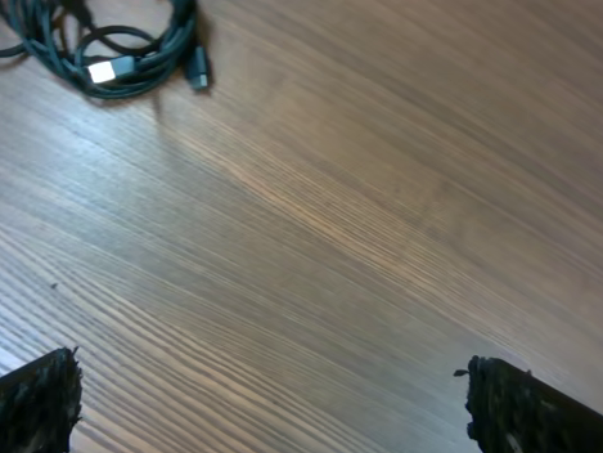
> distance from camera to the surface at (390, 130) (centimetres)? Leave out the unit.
36.5
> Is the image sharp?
No, it's slightly blurry.
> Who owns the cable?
The photo can't show who owns it.
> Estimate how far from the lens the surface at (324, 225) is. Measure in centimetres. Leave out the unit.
34.8
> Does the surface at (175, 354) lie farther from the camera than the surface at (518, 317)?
no
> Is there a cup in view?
No, there's no cup in view.
